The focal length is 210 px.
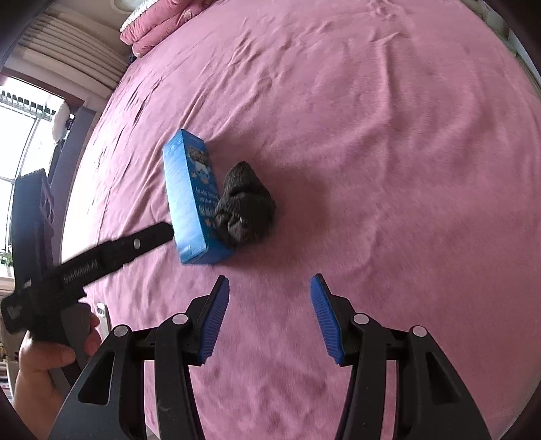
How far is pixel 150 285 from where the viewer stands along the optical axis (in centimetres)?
28.3

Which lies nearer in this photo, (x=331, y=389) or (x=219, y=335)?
(x=331, y=389)

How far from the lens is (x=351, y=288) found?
16.3cm

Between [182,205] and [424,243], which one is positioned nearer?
[424,243]

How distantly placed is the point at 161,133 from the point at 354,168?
0.369 metres

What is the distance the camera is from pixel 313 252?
18.4 cm

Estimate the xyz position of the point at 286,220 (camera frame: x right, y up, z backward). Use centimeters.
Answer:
(1.7, 0.7, -20.1)

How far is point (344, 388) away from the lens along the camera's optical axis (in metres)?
0.144

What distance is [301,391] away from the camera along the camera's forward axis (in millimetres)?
161

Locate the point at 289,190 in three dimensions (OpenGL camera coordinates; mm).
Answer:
(20, 37, -204)

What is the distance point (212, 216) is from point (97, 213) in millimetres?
518

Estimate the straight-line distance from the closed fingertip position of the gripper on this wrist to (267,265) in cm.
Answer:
7.4

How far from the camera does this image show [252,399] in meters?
0.179

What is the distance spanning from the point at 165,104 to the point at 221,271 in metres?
0.413

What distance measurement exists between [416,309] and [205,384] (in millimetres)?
265

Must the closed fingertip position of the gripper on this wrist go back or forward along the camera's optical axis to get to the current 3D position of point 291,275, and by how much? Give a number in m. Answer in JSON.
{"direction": "forward", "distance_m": 0.061}

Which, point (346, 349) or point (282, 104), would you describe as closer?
point (346, 349)

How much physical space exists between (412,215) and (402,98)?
13.1 cm

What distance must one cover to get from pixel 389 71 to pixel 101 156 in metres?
0.909

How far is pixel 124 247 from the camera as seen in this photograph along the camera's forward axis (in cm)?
10.7

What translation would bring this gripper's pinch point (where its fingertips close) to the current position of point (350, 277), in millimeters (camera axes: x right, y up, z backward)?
(68, -6, -36)

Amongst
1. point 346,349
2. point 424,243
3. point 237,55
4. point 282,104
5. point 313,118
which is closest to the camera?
point 346,349

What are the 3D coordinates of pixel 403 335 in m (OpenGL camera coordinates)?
(0.058, -0.047, -0.067)

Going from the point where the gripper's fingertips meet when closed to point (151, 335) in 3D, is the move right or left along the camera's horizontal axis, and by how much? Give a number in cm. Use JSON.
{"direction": "left", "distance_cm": 5.1}

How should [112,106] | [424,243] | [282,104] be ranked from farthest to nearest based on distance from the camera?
[112,106] → [282,104] → [424,243]

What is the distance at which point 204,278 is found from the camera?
237 millimetres

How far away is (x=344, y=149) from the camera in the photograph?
0.183 m
